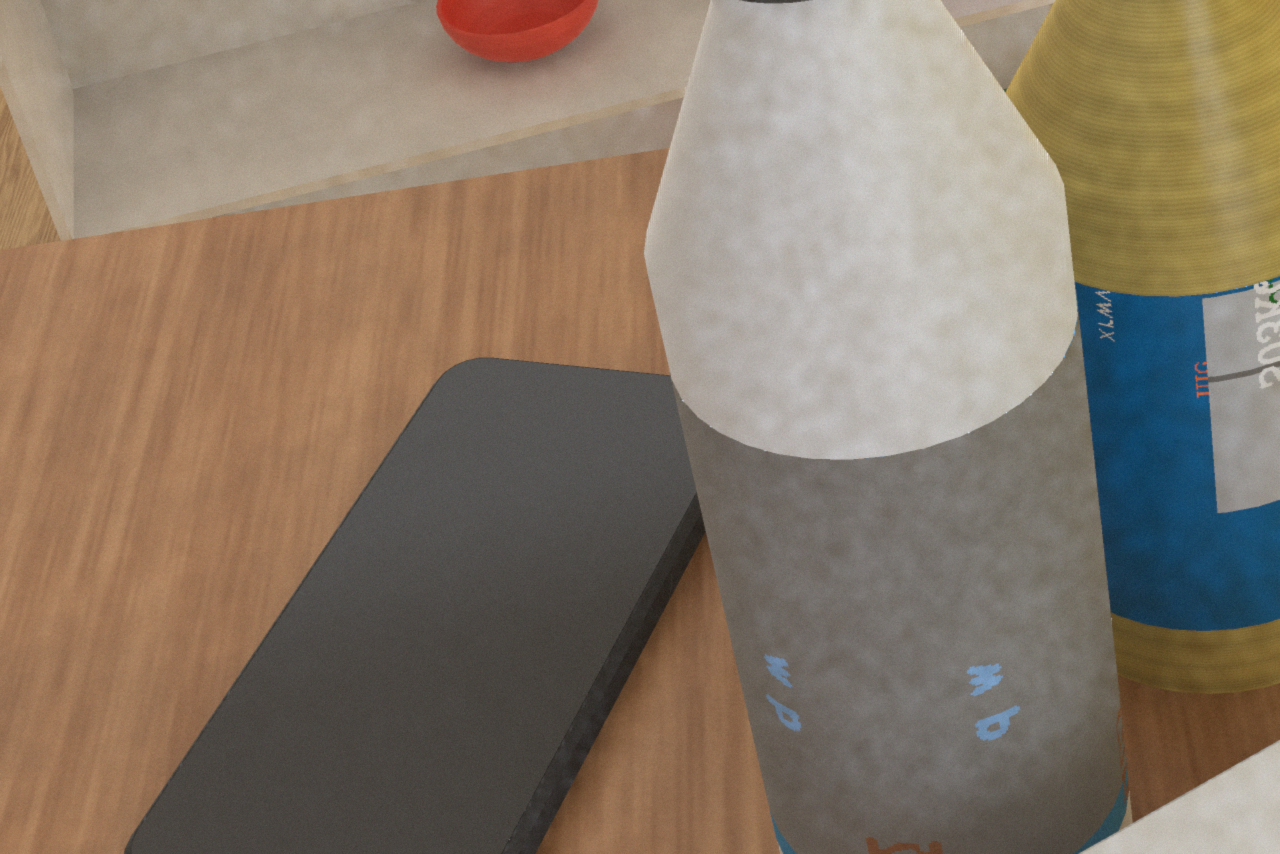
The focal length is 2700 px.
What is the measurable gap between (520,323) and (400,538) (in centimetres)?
7.9

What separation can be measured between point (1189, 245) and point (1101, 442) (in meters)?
0.044

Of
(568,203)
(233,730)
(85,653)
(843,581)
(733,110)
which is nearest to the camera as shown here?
(733,110)

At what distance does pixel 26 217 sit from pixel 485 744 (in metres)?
1.514

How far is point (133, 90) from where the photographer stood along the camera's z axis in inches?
65.60

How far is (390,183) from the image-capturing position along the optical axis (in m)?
1.761

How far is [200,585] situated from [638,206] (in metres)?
0.141

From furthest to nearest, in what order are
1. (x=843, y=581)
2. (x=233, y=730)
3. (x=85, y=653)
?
(x=85, y=653) > (x=233, y=730) > (x=843, y=581)

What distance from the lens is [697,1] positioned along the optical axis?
63.85 inches

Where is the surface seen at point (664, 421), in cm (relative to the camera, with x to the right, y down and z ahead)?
(0.5, -0.1, 53.5)

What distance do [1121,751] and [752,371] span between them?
0.107 m

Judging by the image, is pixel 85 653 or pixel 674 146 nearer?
pixel 674 146

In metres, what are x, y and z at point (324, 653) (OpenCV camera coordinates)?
(-0.058, 0.042, 0.500)

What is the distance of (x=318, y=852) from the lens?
1.512 feet

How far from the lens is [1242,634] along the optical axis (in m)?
0.453

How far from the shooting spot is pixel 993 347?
0.350m

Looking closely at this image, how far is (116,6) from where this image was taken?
1654 millimetres

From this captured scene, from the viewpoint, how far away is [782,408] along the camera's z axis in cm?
35.3

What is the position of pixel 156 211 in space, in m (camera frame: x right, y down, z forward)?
(-0.278, -0.124, 1.552)

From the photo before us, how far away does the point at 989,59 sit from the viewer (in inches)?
70.15

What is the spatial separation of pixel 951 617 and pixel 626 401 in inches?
6.99

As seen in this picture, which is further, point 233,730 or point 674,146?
point 233,730

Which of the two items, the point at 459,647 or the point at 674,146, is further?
the point at 459,647
